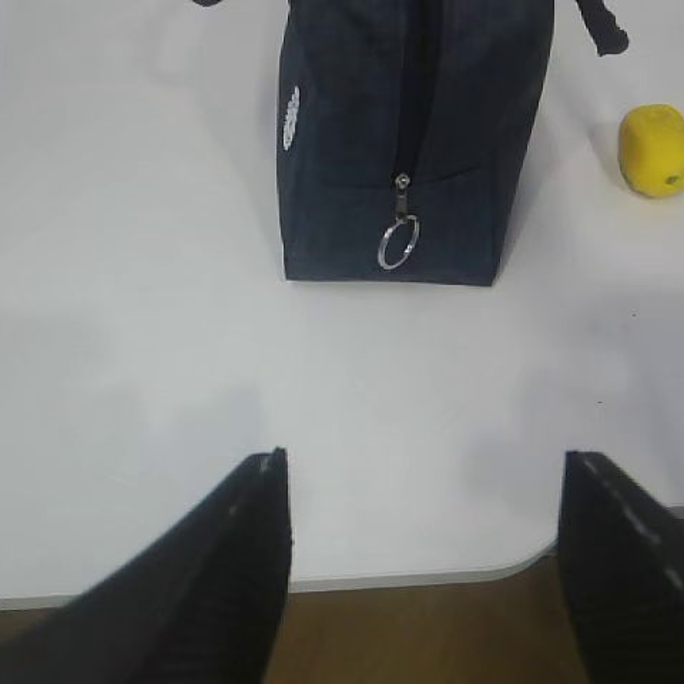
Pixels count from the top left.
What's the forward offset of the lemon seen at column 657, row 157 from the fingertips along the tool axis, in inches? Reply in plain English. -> The forward distance from the fingertips along the approach axis to the lemon seen at column 657, row 157 is 14.6in.
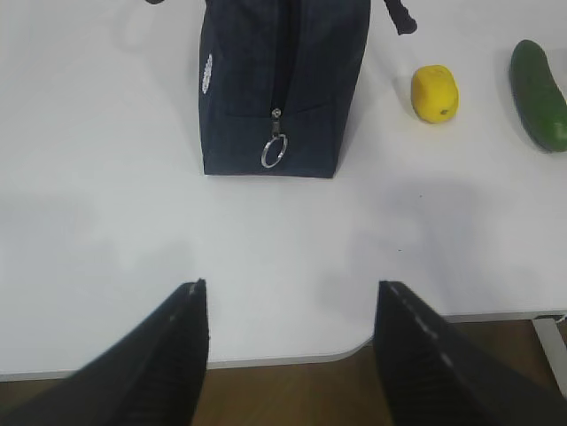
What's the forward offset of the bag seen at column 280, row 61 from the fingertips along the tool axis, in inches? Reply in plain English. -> The forward distance from the fingertips along the approach axis to the bag seen at column 280, row 61 is 8.8in.
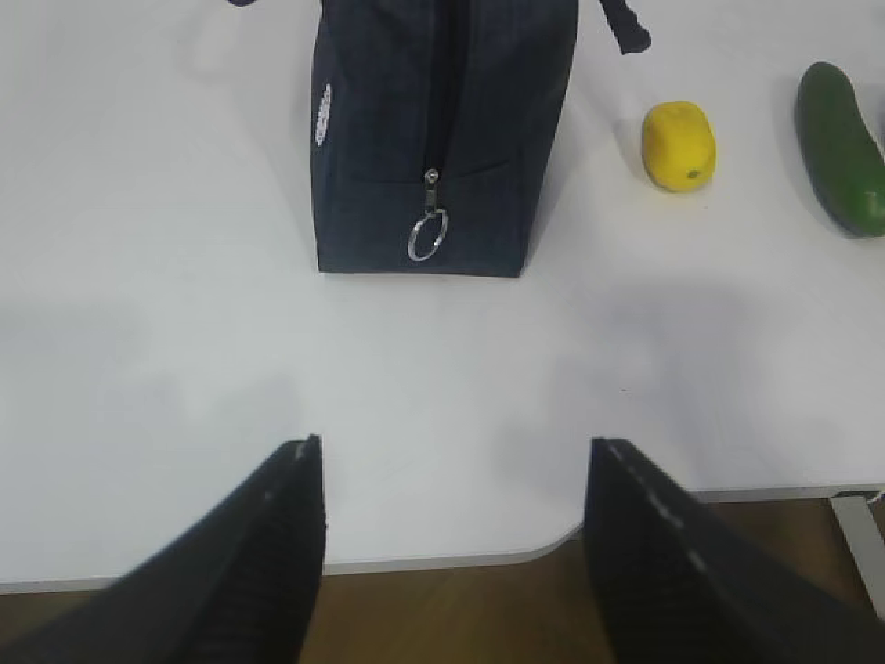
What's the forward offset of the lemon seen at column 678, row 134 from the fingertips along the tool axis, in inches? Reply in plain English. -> The forward distance from the fingertips along the approach axis to the lemon seen at column 678, row 134 is 14.9in.
